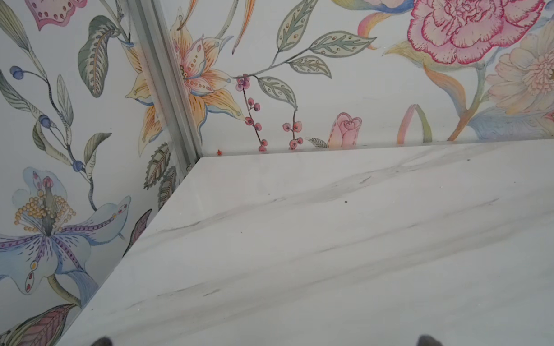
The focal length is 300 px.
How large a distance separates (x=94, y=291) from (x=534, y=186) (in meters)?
0.517

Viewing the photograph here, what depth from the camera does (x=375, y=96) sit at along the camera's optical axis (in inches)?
18.77

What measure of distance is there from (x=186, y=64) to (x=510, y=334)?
505 mm

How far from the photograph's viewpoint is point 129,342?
0.802ft

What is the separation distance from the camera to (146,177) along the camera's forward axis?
1.538ft

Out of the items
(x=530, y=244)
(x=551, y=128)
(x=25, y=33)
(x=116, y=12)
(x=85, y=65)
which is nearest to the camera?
(x=530, y=244)

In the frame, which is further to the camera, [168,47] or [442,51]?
[168,47]

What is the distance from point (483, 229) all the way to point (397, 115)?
0.760 feet

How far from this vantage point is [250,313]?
0.829ft

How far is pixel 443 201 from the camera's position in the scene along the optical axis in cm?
33.8

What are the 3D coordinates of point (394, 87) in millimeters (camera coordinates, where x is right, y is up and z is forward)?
(175, 119, 467)

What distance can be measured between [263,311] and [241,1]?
396 millimetres

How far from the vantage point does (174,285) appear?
0.290 meters

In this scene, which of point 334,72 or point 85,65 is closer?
point 85,65

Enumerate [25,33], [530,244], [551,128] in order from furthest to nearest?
[551,128]
[25,33]
[530,244]

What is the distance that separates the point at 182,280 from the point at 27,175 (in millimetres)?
184

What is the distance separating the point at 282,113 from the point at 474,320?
14.78 inches

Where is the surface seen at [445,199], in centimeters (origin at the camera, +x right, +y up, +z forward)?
(18.3, -2.7, 33.9)

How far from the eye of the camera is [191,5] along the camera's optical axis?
460 mm

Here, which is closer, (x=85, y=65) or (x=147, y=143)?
(x=85, y=65)

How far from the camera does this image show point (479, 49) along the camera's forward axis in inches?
16.88

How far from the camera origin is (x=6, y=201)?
275mm

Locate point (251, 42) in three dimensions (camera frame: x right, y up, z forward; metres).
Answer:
(-0.041, 0.187, 0.473)
